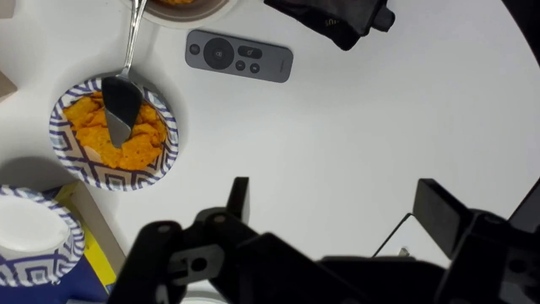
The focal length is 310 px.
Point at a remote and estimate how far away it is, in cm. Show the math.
Location: (270, 71)
Edge pixels: (186, 46), (291, 65)
Apparent size = sqrt((291 - 186)^2 + (65 - 46)^2) = 107 px
Actual size ≈ 14.0 cm
Depth = focal length * actual size / apparent size = 310 * 14.0 / 107 = 40.6 cm
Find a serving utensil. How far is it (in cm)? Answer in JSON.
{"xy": [122, 101], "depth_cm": 36.8}
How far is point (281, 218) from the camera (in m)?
0.537
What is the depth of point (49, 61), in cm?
37.5
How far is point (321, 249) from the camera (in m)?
0.584
